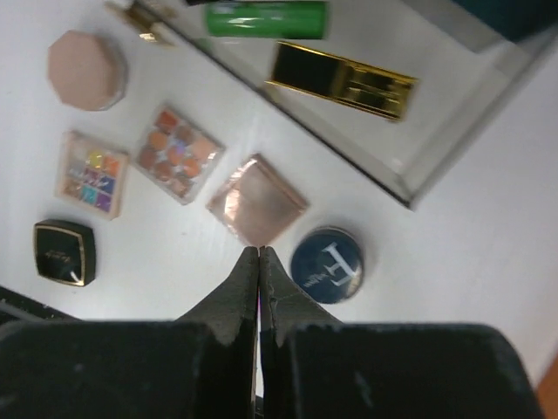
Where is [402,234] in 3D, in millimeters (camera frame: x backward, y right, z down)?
(-323, 104, 21)

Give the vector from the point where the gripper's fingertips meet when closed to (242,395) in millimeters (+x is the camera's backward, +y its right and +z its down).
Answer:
(90, 3, 12)

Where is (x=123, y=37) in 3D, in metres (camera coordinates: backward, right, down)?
(-0.333, -0.141, -0.155)

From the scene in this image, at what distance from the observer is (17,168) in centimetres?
39.6

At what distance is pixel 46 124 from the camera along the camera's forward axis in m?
0.373

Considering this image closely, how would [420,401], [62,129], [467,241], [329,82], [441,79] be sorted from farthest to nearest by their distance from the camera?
[62,129] → [467,241] → [441,79] → [329,82] → [420,401]

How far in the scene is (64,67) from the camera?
12.70 inches

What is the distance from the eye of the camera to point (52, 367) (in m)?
0.031

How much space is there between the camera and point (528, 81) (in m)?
0.276

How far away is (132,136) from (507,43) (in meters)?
0.318

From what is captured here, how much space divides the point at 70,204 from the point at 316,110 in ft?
0.909

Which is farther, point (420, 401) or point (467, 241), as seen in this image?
point (467, 241)

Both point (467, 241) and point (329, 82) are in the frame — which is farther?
point (467, 241)

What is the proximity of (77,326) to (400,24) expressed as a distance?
0.311m

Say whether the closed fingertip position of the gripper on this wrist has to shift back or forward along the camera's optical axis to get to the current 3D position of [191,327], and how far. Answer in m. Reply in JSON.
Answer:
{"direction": "back", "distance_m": 0.115}

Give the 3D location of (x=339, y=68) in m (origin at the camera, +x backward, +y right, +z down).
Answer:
(-0.193, 0.031, -0.072)

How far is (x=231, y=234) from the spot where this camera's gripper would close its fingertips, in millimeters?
212

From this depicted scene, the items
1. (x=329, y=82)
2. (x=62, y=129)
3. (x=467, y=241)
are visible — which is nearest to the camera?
(x=329, y=82)

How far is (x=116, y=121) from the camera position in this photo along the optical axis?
35.6 centimetres

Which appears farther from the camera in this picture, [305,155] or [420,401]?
[305,155]

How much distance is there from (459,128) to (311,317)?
10.44 inches

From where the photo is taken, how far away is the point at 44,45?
0.352 metres

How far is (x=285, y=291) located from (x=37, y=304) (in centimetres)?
46.4

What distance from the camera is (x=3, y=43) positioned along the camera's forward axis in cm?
36.1

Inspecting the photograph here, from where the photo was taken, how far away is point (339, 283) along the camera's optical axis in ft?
1.048

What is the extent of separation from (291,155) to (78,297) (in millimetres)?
300

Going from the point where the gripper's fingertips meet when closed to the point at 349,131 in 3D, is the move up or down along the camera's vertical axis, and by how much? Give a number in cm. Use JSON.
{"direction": "up", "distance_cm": 8.1}
